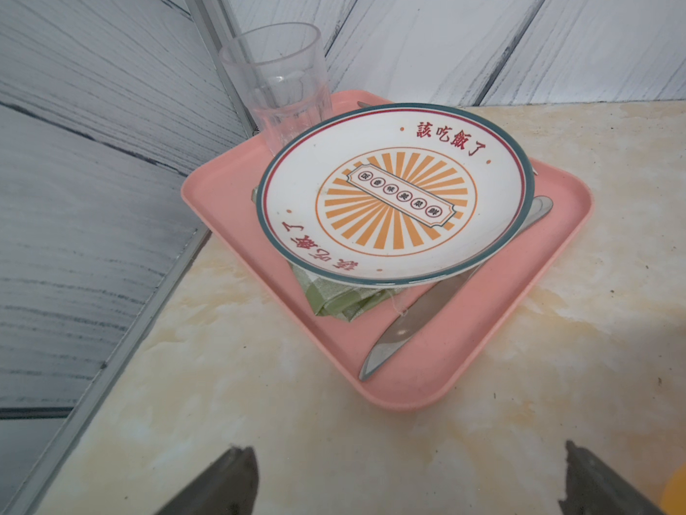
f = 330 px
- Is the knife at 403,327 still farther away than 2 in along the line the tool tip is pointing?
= yes
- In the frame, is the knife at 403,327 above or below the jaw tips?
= above
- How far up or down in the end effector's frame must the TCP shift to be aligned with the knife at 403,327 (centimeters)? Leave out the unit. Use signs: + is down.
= 3.2
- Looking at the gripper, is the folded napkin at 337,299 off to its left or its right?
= left
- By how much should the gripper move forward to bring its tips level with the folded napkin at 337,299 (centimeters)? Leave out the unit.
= 9.9
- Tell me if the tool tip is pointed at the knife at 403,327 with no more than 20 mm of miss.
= no
